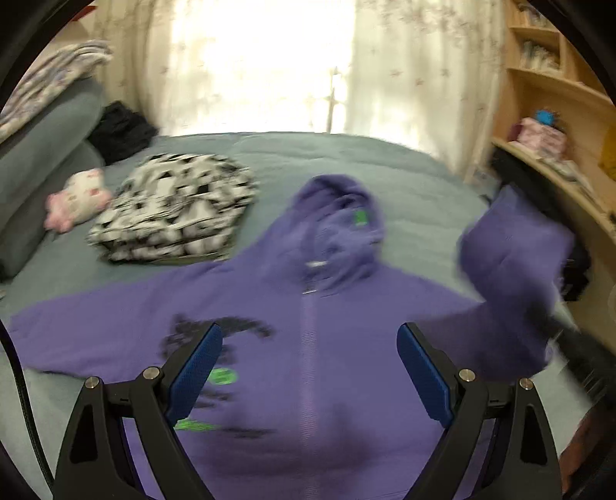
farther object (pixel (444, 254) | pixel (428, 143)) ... Pixel (428, 143)
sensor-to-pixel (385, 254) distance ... 0.427 m
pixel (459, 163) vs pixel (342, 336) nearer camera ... Pixel (342, 336)
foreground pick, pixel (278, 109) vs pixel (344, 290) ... Pixel (344, 290)
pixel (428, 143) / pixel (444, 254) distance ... 0.924 m
